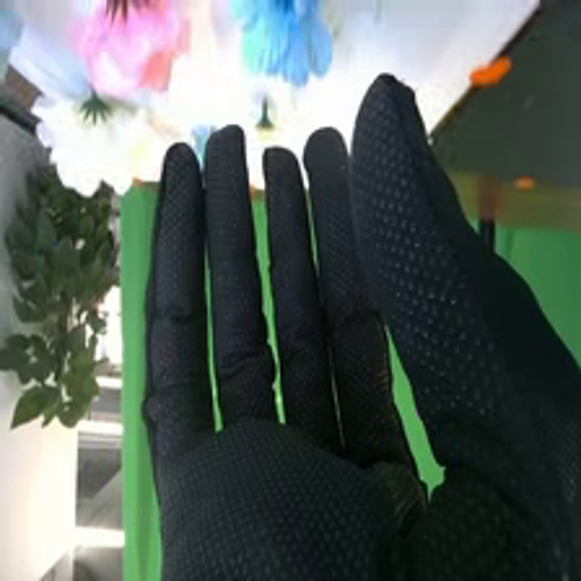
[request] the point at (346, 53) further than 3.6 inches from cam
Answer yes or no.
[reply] yes
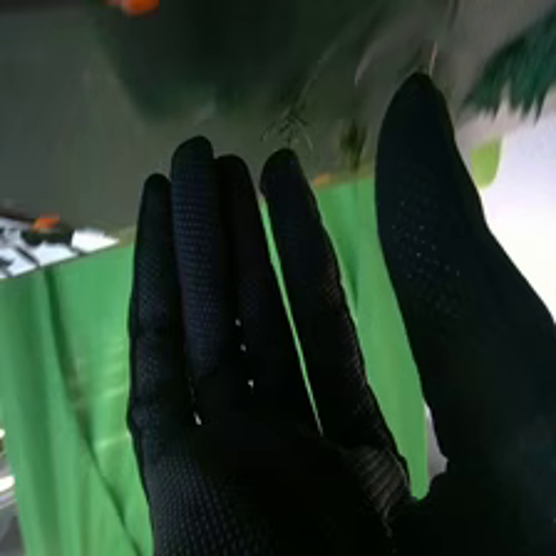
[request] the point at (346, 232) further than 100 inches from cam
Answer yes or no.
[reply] no
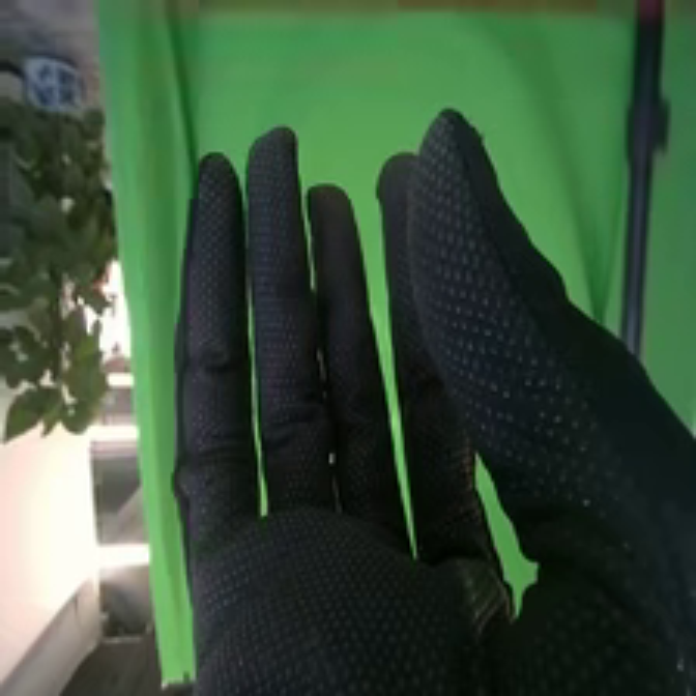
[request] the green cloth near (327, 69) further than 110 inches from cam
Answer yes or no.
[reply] no
